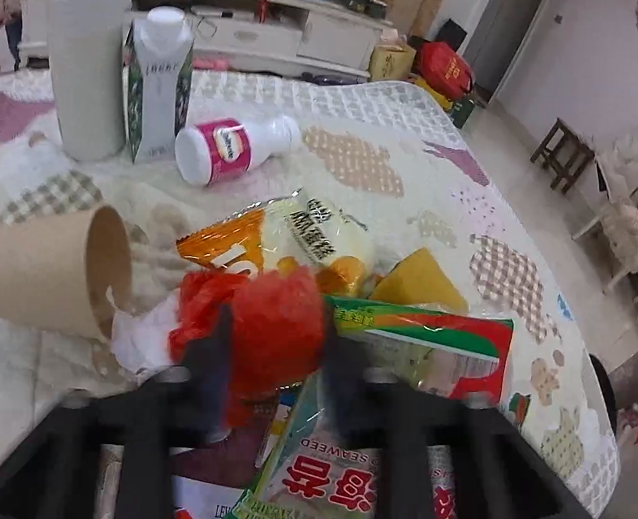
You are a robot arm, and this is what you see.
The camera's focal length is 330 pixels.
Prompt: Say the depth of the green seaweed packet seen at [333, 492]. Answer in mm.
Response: Approx. 104 mm

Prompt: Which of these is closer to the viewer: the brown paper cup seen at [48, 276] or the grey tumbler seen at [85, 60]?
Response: The brown paper cup

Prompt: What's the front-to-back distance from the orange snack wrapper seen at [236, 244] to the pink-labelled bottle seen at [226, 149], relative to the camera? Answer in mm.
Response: Approx. 65 mm

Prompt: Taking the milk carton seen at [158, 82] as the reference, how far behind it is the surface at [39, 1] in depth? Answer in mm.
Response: Approx. 554 mm

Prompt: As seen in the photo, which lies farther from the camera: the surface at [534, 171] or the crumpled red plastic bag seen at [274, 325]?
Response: The surface at [534, 171]

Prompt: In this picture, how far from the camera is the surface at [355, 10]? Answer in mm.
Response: Approx. 1293 mm

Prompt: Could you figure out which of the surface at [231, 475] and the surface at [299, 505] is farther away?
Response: The surface at [231, 475]

